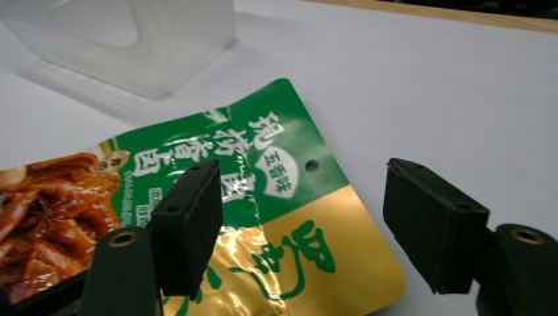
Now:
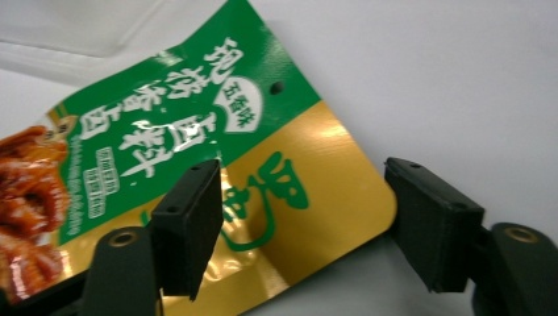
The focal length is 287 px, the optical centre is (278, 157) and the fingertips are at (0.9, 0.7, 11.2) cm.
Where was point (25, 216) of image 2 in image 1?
[78, 238]
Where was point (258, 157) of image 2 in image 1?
[293, 221]
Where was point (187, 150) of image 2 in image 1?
[229, 203]
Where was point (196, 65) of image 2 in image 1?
[241, 128]
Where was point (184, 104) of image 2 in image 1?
[229, 161]
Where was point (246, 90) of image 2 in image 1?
[285, 161]
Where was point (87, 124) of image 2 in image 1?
[140, 162]
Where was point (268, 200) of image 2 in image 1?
[300, 260]
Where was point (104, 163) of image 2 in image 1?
[155, 202]
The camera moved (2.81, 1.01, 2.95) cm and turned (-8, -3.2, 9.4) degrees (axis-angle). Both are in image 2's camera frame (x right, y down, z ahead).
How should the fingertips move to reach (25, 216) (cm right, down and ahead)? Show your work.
In image 1: (78, 238)
Lens distortion: small
Without the rotation = (78, 238) rotated by (8, 3.2, -9.4) degrees = (119, 222)
Shift in x = 119 - 25 = 94 px
Pixels from centre = 119 - 278 = -159 px
Depth = (focal length * move right - pixels from centre * move ahead) / shift = (287 * 2.81 - (-159) * 2.95) / 94 = (806.47 - (-469.05)) / 94 = 1275.52 / 94 = 13.6 cm
Right of the camera = (x - centre x) * depth / focal length = (25 - 278) * 13.6 / 287 = -12.0 cm
Down from the camera = (y - centre y) * depth / focal length = (216 - 157) * 13.6 / 287 = 2.8 cm
From the fingertips = (right, down, depth) - fingertips = (-12.0, 2.8, 13.6) - (0.9, 0.7, 11.2) = (-12.9, 2.1, 2.4) cm
Would the fingertips close on that exact spot? no
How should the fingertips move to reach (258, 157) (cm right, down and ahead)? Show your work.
In image 1: (293, 221)
Lens distortion: small
Without the rotation = (293, 221) rotated by (8, 3.2, -9.4) degrees = (315, 176)
Shift in x = 315 - 258 = 57 px
Pixels from centre = 315 - 278 = 37 px
Depth = (focal length * move right - pixels from centre * move ahead) / shift = (287 * 2.81 - 37 * 2.95) / 57 = (806.47 - 109.15) / 57 = 697.32 / 57 = 12.2 cm
Right of the camera = (x - centre x) * depth / focal length = (258 - 278) * 12.2 / 287 = -0.9 cm
Down from the camera = (y - centre y) * depth / focal length = (157 - 157) * 12.2 / 287 = 0.0 cm
From the fingertips = (right, down, depth) - fingertips = (-0.9, 0.0, 12.2) - (0.9, 0.7, 11.2) = (-1.8, -0.7, 1.0) cm
Would the fingertips close on that exact spot? maybe
